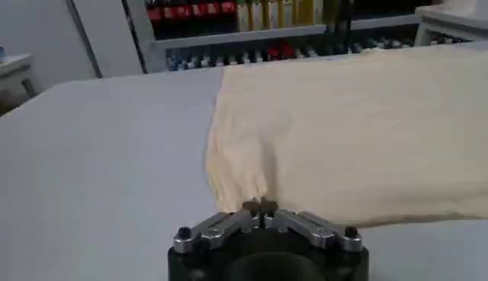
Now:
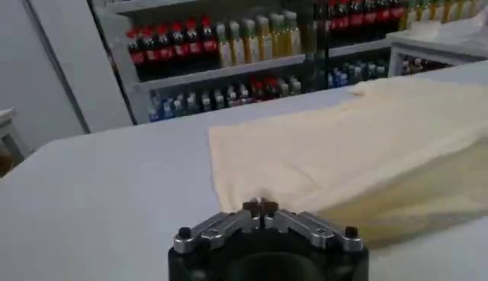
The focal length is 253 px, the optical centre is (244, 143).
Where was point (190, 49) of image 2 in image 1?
[207, 9]
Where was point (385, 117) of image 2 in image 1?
[389, 84]
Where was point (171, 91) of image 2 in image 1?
[186, 52]
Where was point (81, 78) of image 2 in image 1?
[100, 33]
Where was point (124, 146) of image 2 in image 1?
[130, 92]
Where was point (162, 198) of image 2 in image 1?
[156, 136]
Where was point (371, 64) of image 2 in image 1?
[396, 41]
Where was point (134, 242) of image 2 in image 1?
[125, 168]
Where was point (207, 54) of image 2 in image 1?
[224, 16]
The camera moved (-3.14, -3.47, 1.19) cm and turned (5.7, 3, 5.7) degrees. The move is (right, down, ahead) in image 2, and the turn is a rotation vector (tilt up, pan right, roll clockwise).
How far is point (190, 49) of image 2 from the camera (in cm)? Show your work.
In image 1: (207, 9)
Lens distortion: small
Without the rotation = (207, 9) rotated by (-5.7, -3, -5.7) degrees = (184, 43)
Disparity in x = 184 - 190 = -6 px, too small to triangulate
Depth: about 122.9 cm
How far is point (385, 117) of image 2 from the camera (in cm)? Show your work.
In image 1: (389, 84)
Lens distortion: small
Without the rotation = (389, 84) rotated by (-5.7, -3, -5.7) degrees = (364, 98)
Disparity in x = 364 - 385 = -21 px
Pixels from centre = 364 - 244 = 120 px
Depth = (focal length * move right - pixels from centre * move ahead) / disparity = (253 * (-3.14) - 120 * 1.19) / (-21) = (-794.42 - 142.8) / (-21) = -937.22 / (-21) = 44.6 cm
